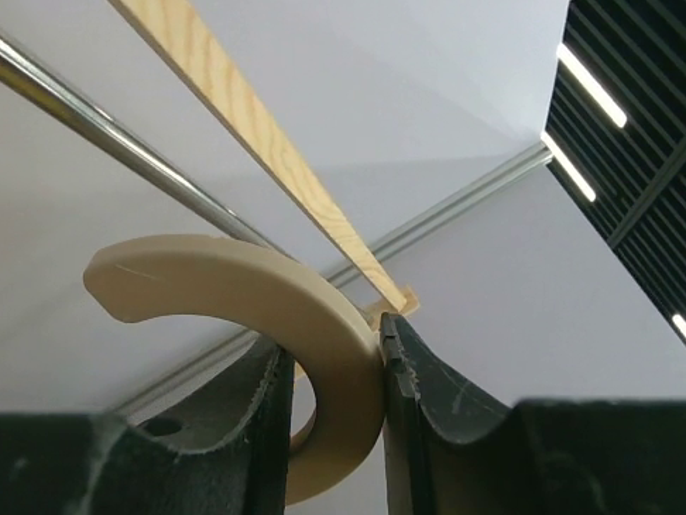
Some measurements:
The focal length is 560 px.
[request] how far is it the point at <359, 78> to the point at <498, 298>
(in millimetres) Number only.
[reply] 516
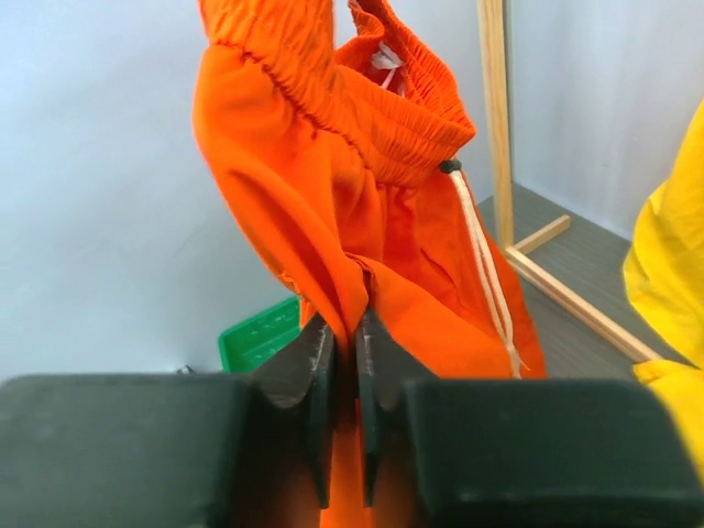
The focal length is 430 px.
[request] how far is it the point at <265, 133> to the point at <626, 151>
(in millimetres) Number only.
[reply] 672
